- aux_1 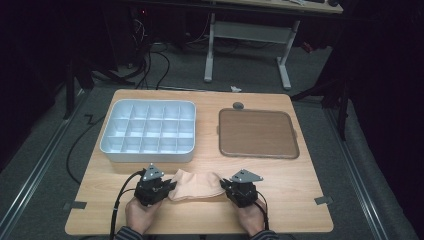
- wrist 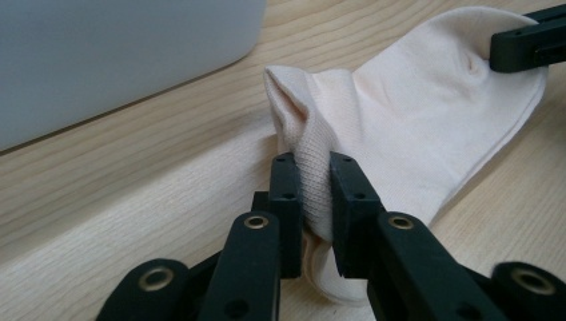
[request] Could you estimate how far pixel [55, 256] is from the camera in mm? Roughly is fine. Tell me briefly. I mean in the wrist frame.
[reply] About 108 millimeters from the camera.
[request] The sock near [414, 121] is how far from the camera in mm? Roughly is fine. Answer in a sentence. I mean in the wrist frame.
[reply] I'd say 143 millimeters.
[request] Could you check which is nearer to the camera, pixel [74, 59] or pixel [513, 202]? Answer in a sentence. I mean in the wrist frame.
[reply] The nearer one is pixel [74, 59].
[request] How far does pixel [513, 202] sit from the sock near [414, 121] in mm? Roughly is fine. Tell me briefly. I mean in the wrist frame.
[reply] 78 millimeters or so.
